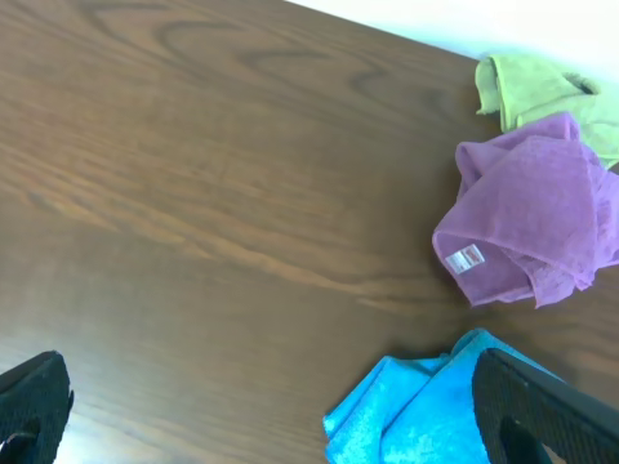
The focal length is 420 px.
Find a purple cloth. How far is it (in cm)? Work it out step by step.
Position in the image: (539, 213)
Endpoints: (437, 254), (618, 175)
Size in pixels = sqrt((618 - 437)**2 + (254 - 175)**2) = 197 px
Real size ~ 20.6 cm
Depth = focal length * real size / size in pixels = 420 * 20.6 / 197 = 43.9 cm
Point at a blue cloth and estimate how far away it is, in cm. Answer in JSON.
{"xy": [423, 406], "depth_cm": 34.6}
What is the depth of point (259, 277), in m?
0.420
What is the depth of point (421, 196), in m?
0.467
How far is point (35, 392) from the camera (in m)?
0.082
